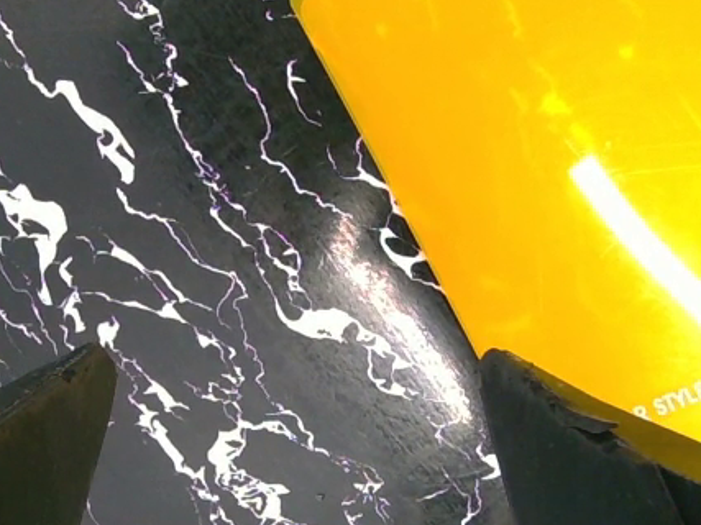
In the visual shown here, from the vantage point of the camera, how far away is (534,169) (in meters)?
0.26

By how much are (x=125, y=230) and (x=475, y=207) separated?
0.15m

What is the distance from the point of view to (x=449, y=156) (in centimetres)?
25.8

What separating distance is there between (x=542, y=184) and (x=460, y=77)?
0.172 ft

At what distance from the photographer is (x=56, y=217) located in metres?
0.28

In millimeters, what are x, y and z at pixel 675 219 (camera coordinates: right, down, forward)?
(124, -17, 253)

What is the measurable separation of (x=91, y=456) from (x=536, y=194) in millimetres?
192

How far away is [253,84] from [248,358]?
0.12 metres

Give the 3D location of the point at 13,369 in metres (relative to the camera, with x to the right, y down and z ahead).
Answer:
(-0.167, 0.053, 0.304)

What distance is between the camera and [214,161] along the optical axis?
269mm

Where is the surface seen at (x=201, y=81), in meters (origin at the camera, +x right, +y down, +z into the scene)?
(-0.062, -0.075, 0.262)

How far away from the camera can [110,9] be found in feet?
0.85

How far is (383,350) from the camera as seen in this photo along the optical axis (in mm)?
279

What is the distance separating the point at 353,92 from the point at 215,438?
0.17 metres

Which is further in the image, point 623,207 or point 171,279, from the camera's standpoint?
point 171,279

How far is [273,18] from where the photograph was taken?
0.25 meters

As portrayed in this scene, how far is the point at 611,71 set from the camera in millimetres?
244

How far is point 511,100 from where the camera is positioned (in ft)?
0.82

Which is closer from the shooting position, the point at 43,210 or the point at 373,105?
the point at 373,105

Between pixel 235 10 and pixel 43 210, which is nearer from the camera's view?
pixel 235 10

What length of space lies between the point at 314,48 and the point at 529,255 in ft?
0.39
